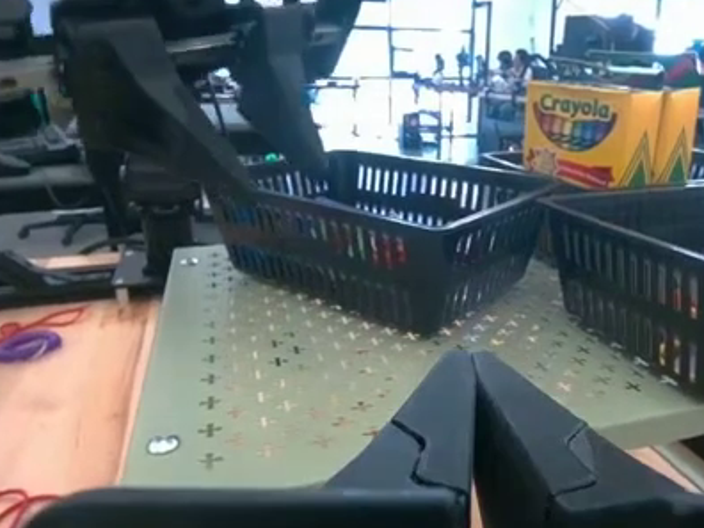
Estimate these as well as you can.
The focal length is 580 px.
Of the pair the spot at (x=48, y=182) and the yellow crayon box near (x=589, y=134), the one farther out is the spot at (x=48, y=182).
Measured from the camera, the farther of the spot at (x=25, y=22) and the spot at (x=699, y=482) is the spot at (x=699, y=482).
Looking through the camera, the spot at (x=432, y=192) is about 0.321 metres away.
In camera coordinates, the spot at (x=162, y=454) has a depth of 0.171 metres.
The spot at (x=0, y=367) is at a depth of 0.548 metres.
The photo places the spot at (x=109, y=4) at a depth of 0.237 metres.
